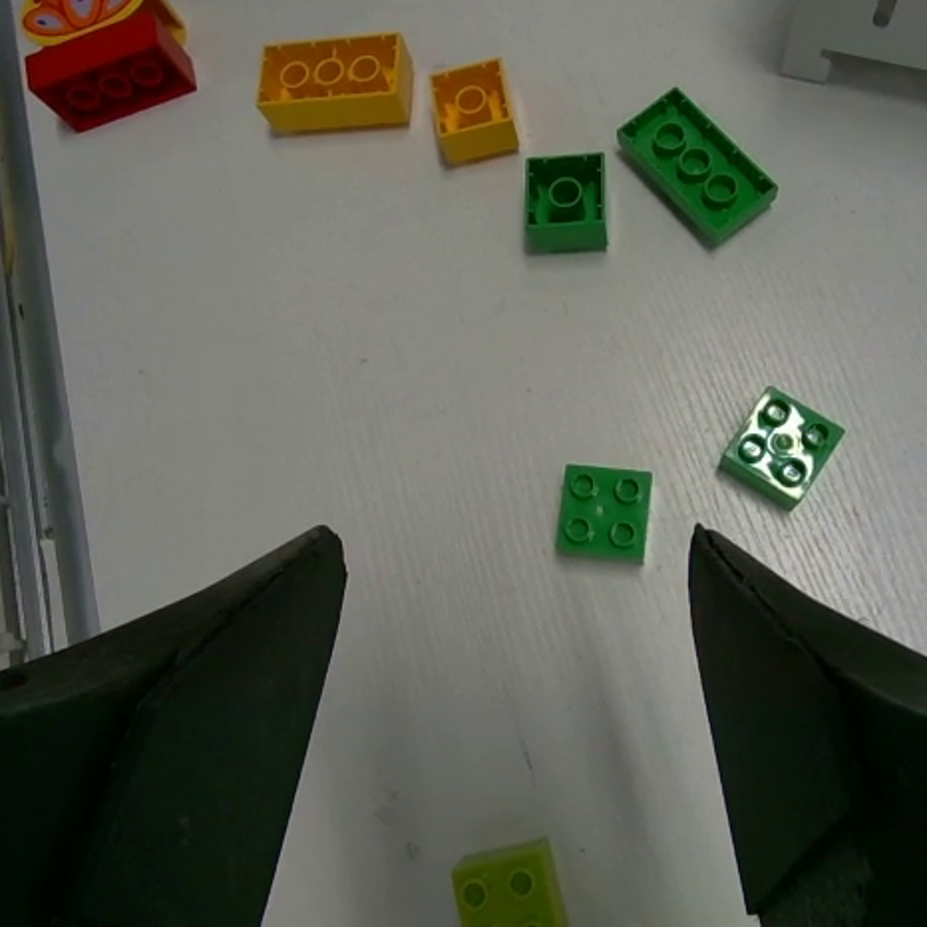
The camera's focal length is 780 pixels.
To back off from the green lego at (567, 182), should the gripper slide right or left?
Left
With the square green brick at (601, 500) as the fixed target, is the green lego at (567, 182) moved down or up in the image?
Down
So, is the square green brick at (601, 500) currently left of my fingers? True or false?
False
